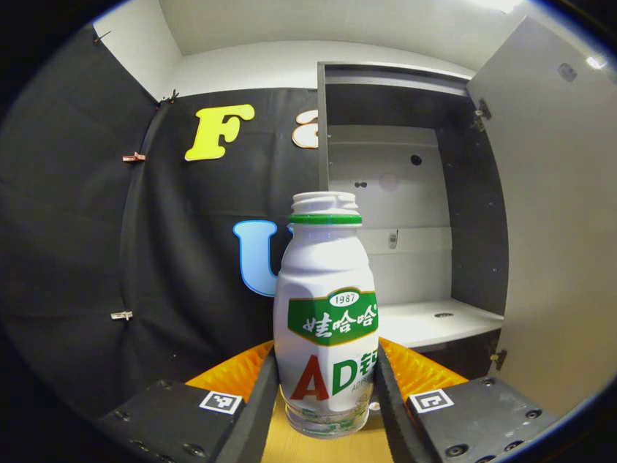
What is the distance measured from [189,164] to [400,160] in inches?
29.80

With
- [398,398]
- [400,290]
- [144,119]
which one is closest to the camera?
[398,398]

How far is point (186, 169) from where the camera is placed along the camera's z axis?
0.79 metres

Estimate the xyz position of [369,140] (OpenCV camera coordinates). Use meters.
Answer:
(0.182, -0.313, 0.643)

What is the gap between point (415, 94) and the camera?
395mm

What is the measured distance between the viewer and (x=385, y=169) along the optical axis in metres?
0.63

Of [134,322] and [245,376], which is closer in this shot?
[245,376]

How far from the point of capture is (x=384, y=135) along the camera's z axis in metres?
0.64

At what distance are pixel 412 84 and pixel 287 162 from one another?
0.54 meters

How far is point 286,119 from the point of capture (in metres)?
0.84

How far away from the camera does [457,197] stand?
0.53 metres

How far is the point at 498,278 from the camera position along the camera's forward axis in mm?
353

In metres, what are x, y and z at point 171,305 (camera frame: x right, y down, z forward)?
(-0.521, 0.314, 0.734)

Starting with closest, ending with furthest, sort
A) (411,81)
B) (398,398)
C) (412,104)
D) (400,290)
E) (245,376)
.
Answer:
(398,398) < (245,376) < (411,81) < (412,104) < (400,290)

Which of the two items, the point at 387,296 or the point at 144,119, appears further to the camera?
the point at 144,119

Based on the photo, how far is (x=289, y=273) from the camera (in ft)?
0.34

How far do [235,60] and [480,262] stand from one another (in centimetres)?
146.2

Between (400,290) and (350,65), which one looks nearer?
(350,65)

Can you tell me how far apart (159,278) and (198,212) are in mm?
321

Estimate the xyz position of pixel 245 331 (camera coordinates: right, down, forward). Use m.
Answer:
(-0.229, 0.402, 0.742)

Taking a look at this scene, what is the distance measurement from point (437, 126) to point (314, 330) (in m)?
0.76

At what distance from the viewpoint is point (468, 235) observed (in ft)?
1.61

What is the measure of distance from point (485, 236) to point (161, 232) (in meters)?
1.00
